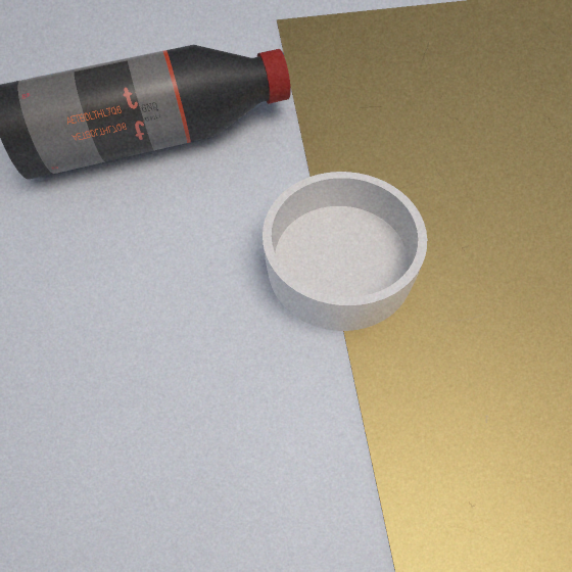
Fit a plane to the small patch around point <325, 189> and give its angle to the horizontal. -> 88°
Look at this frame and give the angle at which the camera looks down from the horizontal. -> 60°
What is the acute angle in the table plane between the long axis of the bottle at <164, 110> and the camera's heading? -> 75°
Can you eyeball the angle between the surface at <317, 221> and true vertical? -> 90°
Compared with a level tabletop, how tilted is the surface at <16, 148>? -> 68°
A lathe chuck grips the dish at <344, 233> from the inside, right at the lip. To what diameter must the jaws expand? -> 7.2 centimetres
